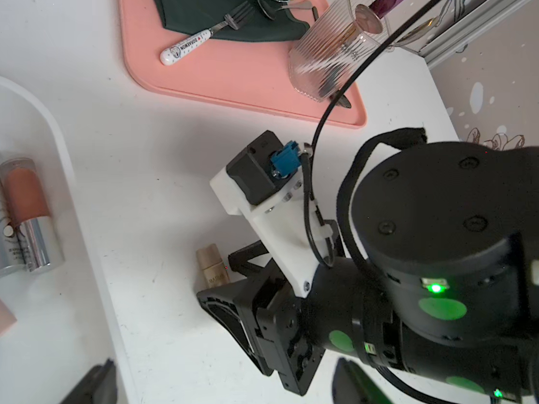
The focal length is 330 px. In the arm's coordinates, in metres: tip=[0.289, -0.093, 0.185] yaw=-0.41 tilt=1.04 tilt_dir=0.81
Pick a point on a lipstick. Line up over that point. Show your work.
Lipstick: at (212, 267)
Where the gripper would land: (100, 372)
Gap right in the picture ≈ 0.078 m
Gap up in the picture ≈ 0.076 m
Picture right, in the arm's axes = (cos(yaw), sin(yaw)) = (cos(-0.41), sin(-0.41)) = (0.917, -0.399)
Picture up, in the arm's axes = (-sin(yaw), cos(yaw)) = (0.399, 0.917)
Move = gap right × picture right + gap up × picture up = 0.078 × (0.917, -0.399) + 0.076 × (0.399, 0.917) = (0.102, 0.039) m
New position = tip + move = (0.289, -0.093) + (0.102, 0.039) = (0.391, -0.054) m
Distance to move = √(0.102² + 0.039²) = 0.109 m
Already lined up (within 0.02 m)? 0.109 ≥ 0.02, so no
